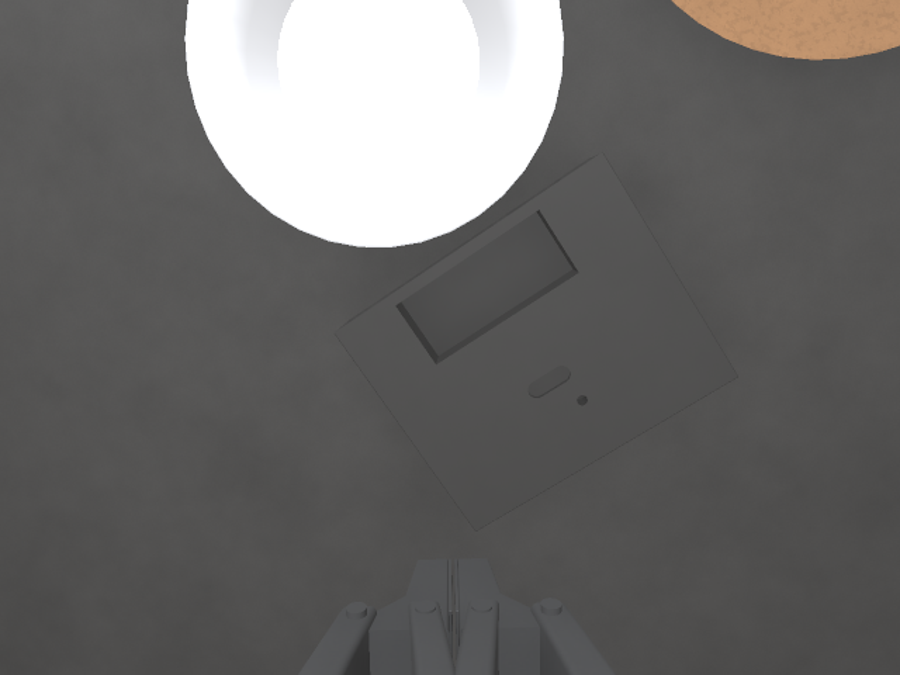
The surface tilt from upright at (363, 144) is 90°.
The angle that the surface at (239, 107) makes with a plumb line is 63°.
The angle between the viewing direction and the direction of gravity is 12°.
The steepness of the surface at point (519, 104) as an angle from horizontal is 27°.
